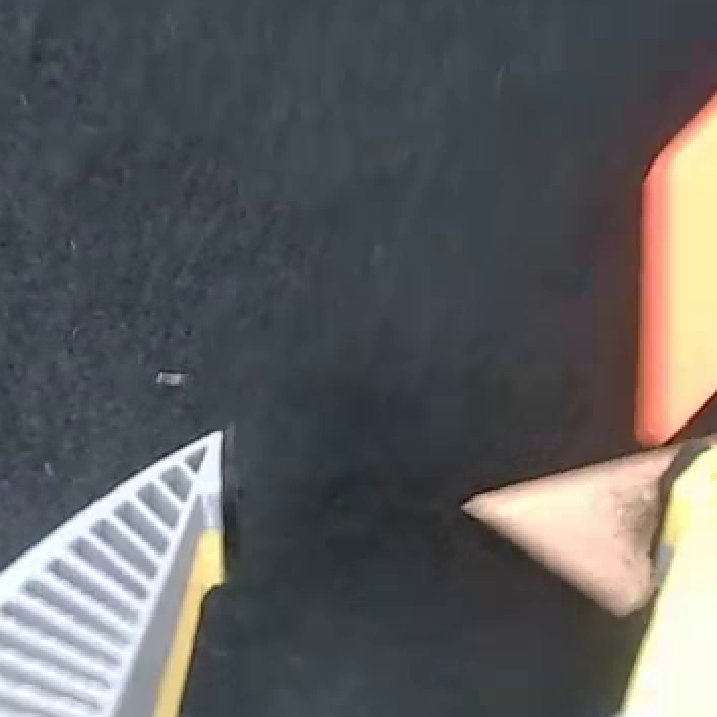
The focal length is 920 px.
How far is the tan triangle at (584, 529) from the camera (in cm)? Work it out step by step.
Real size ~ 2.4 cm
Opposite edges: (570, 472), (605, 607)
Size in the image = sqrt((605 - 570)**2 + (607 - 472)**2) = 139 px
Distance = focal length * real size / size in the image = 920 * 2.4 / 139 = 15.9 cm
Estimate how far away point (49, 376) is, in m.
0.15
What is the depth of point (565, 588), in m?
0.16
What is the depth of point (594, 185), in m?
0.16
